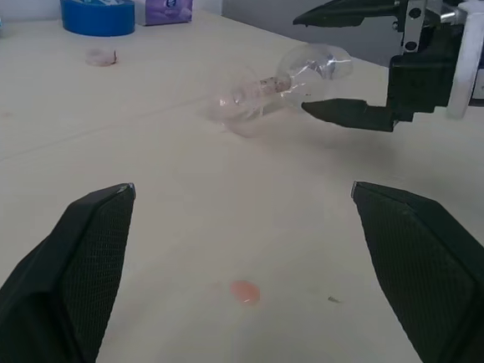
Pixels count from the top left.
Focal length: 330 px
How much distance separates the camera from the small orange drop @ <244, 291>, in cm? About 17.2cm from the camera.
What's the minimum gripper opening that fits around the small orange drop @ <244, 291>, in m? I'd put it at 0.016m.
